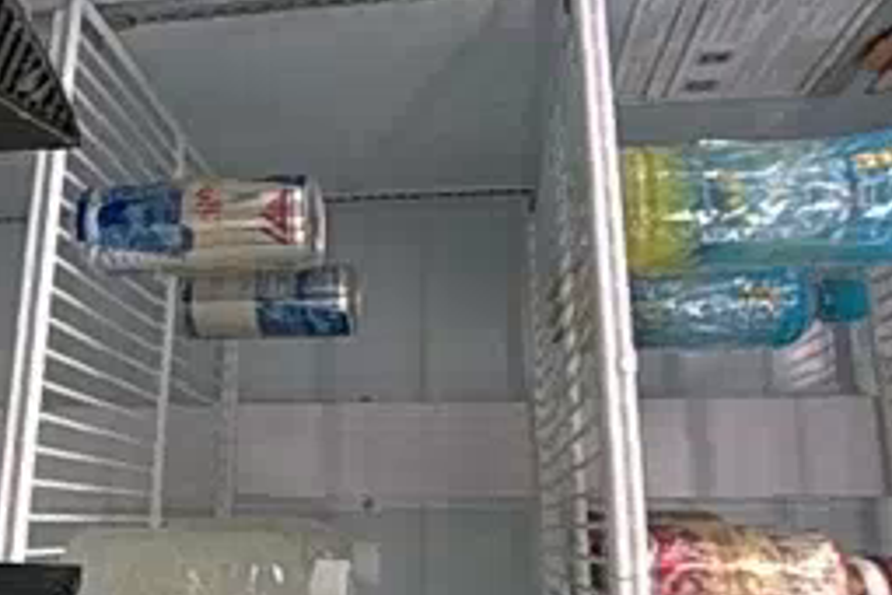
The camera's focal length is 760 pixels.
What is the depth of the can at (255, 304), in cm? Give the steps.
Actual span ≈ 12.9 cm
Endpoints: (182, 308), (357, 299)
Span in pixels = √((357 - 182)² + (308 - 299)²) = 175 px
Distance = focal length · actual span / span in pixels = 760 · 12.9 / 175 = 56.0 cm
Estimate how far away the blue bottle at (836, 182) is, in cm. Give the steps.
Actual span ≈ 6.0 cm
Endpoints: (834, 137), (841, 263)
Span in pixels = √((841 - 834)² + (263 - 137)²) = 126 px
Distance = focal length · actual span / span in pixels = 760 · 6.0 / 126 = 36.2 cm
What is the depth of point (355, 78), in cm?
52.5
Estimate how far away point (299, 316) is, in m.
0.547
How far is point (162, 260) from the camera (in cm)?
42.0
